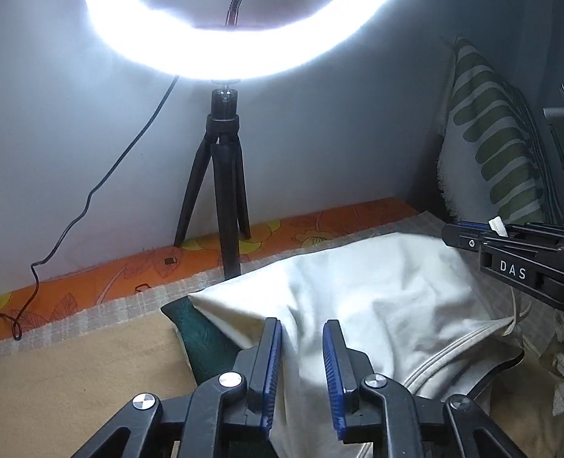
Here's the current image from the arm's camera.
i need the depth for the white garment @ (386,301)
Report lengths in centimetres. Roughly 20.1 centimetres
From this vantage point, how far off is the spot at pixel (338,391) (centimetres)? Roughly 7.1 centimetres
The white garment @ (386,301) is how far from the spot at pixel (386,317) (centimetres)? Roughly 1.4 centimetres
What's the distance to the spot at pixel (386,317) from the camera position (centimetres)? Roughly 19.1 centimetres
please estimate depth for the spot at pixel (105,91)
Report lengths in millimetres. Roughly 220 millimetres
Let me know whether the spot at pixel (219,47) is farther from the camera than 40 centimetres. No
